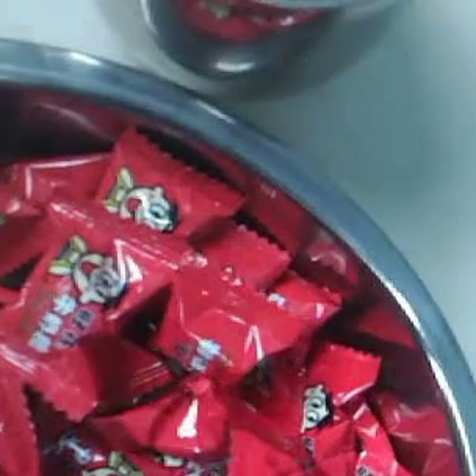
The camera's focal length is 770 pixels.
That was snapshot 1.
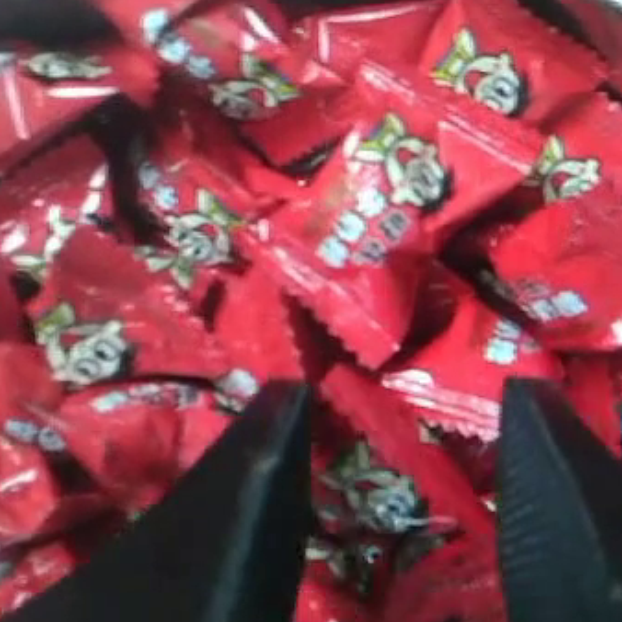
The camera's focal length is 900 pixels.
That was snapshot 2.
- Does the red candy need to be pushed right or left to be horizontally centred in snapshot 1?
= right
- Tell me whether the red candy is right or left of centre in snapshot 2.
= right
